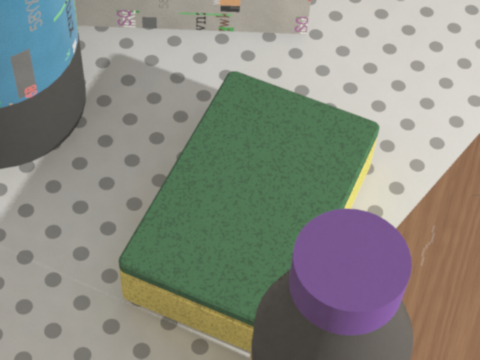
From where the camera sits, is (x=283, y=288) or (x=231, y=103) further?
(x=231, y=103)

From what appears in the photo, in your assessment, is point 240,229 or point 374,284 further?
point 240,229

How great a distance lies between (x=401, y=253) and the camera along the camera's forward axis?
10.39 inches

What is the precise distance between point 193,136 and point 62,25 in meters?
0.067

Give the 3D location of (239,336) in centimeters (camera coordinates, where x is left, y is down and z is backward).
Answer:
(0.0, 5.8, -38.5)

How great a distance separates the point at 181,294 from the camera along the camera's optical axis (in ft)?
1.241

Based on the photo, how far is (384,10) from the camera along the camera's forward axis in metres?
0.497

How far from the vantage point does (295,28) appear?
482mm

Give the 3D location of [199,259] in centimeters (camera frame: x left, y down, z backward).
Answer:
(1.5, 2.9, -38.3)

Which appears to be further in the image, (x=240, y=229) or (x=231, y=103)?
(x=231, y=103)

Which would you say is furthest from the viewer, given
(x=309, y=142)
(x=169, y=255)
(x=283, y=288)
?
(x=309, y=142)

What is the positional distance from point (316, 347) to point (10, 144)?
19.9 centimetres

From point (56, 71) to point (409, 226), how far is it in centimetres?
15.6

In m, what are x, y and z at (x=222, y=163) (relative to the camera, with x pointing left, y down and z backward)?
(0.007, -0.006, -0.408)

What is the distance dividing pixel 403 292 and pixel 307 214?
0.138 m

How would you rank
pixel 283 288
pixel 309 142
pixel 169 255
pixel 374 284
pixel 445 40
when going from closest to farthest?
pixel 374 284 < pixel 283 288 < pixel 169 255 < pixel 309 142 < pixel 445 40

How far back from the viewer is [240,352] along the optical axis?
39.4 centimetres

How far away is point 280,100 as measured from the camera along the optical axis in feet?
1.401

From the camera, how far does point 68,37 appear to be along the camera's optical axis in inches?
16.11

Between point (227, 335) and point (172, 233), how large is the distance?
43 millimetres

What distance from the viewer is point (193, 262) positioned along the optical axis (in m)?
0.382

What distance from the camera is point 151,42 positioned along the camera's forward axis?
18.88 inches

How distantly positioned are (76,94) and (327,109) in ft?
0.346
